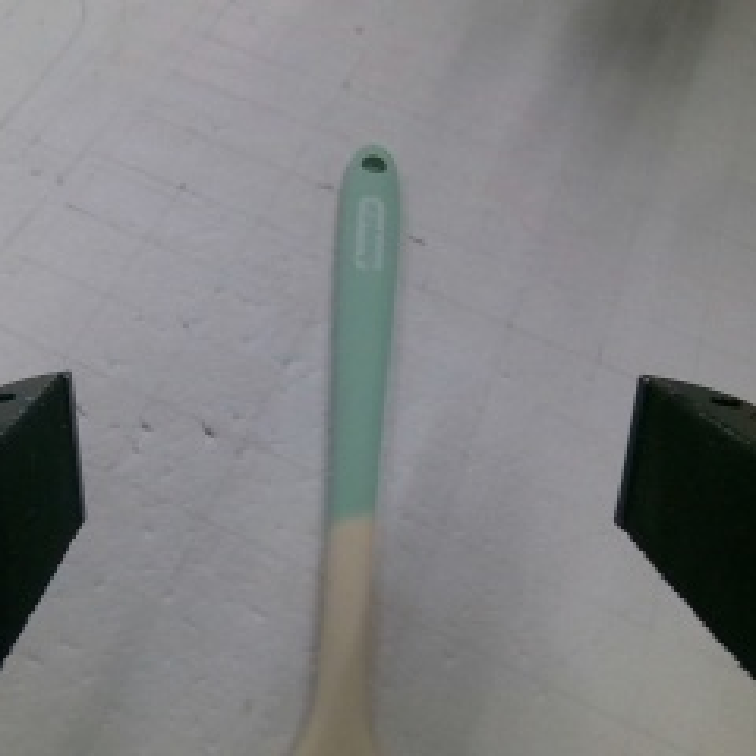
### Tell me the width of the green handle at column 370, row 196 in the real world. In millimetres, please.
The width across the green handle at column 370, row 196 works out to 14 mm.

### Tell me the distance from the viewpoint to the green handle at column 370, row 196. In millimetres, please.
The distance from the camera to the green handle at column 370, row 196 comes out to 192 mm.

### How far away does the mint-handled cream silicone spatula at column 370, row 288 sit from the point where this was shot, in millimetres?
From the lens, the mint-handled cream silicone spatula at column 370, row 288 is about 178 mm away.

